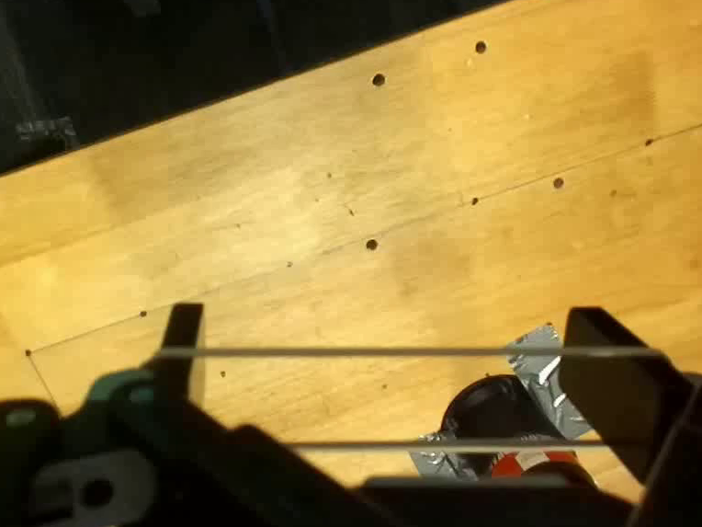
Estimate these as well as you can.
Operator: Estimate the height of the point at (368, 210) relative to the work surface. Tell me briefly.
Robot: It's 0.000 metres up.
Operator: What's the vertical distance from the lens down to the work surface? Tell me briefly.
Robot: The camera is at 0.512 metres.
